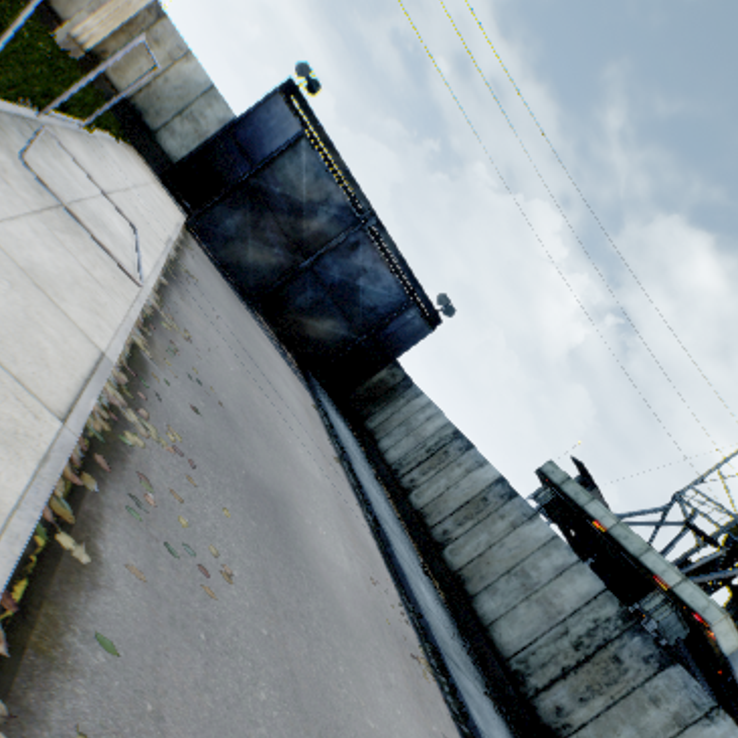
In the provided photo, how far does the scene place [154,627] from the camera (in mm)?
3996

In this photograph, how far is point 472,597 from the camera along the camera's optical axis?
627 inches

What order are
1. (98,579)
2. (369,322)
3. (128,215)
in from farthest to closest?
(369,322) → (128,215) → (98,579)

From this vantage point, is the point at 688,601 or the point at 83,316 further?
the point at 688,601

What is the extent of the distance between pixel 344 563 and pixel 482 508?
953 centimetres

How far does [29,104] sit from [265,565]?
10.6 m

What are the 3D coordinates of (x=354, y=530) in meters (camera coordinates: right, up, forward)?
(-0.26, -3.38, 12.88)

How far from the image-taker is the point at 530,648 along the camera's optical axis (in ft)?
44.5

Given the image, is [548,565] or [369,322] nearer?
[548,565]

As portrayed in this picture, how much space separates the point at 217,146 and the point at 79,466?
911 inches

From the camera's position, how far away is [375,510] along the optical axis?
1630cm

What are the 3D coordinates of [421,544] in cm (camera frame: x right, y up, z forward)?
(163, -542, 1891)

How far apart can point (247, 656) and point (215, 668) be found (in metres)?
0.58

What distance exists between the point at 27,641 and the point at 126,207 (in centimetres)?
1200

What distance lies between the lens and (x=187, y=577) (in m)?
4.90

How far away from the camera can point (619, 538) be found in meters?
25.7

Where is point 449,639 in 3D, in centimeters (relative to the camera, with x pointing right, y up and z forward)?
(171, -573, 1275)

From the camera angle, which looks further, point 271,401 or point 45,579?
point 271,401

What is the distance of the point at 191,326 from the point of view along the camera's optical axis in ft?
40.4

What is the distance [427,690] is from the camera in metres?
9.02

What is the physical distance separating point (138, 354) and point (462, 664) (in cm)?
854

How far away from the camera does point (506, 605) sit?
49.3ft

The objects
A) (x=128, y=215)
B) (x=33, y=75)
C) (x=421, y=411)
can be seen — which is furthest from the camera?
(x=421, y=411)
